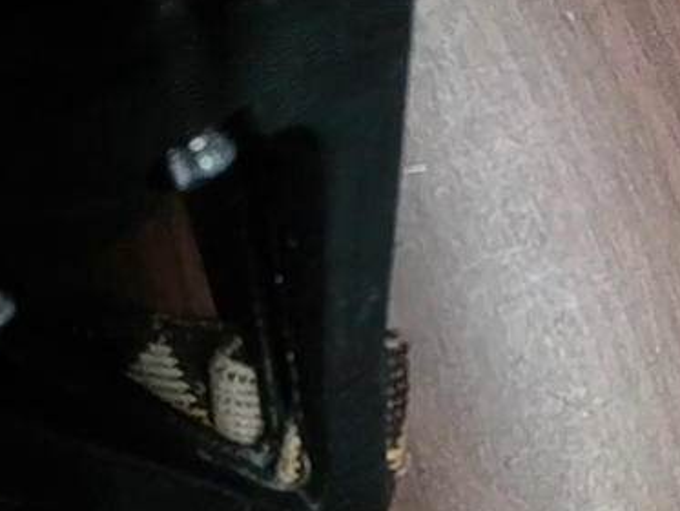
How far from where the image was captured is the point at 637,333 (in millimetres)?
102

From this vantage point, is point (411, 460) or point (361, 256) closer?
point (361, 256)

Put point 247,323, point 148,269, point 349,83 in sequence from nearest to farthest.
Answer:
point 349,83
point 247,323
point 148,269

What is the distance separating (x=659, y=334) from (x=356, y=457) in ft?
0.210

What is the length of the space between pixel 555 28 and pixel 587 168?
29mm

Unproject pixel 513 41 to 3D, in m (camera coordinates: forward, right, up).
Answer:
(0.109, 0.032, 0.041)

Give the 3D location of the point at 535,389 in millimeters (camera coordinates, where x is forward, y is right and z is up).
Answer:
(101, 34, -23)

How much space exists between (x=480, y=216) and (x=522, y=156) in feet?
0.046

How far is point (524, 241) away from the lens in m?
0.104

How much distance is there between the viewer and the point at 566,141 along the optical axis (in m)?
0.106

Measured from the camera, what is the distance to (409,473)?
9.9 cm

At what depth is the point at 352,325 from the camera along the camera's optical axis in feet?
0.218

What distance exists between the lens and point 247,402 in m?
0.084

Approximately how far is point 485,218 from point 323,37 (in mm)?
64

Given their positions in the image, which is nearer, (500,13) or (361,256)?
(361,256)

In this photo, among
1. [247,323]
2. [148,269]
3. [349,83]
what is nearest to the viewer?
[349,83]

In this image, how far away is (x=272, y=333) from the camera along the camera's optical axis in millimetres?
79

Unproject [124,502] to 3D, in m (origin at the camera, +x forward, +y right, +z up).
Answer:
(0.056, -0.022, -0.025)

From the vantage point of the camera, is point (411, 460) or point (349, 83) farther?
point (411, 460)

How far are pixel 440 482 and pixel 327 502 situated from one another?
0.031m

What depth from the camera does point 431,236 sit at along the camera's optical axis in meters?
0.104

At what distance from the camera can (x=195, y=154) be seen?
0.046 metres

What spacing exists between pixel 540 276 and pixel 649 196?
2.8 centimetres
